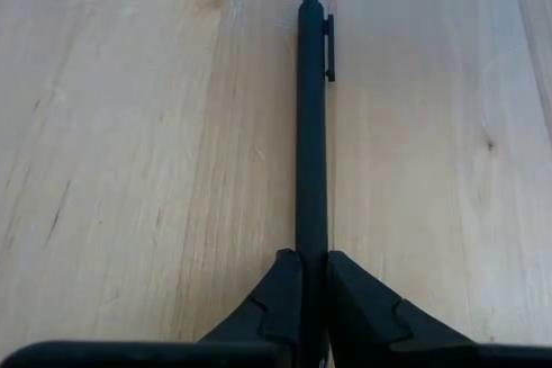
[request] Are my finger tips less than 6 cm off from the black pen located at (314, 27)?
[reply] no
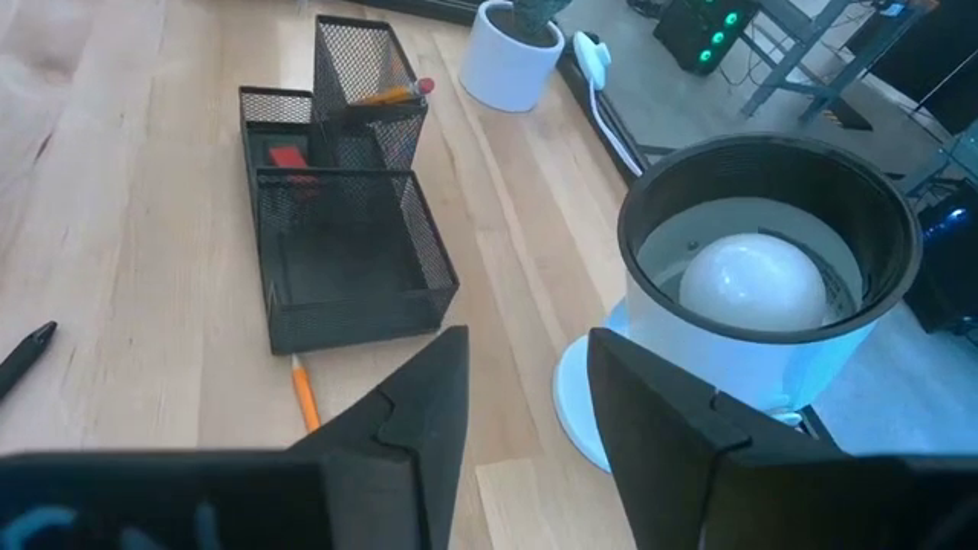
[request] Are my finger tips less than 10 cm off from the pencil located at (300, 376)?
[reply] no
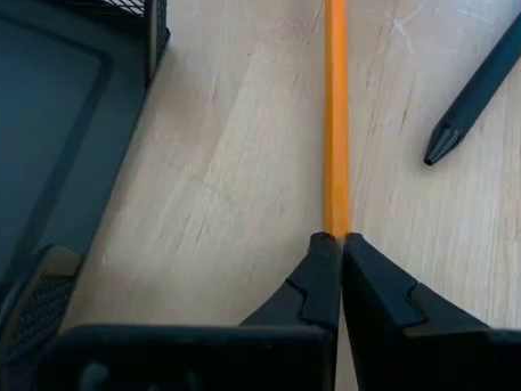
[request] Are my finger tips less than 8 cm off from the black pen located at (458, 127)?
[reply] yes
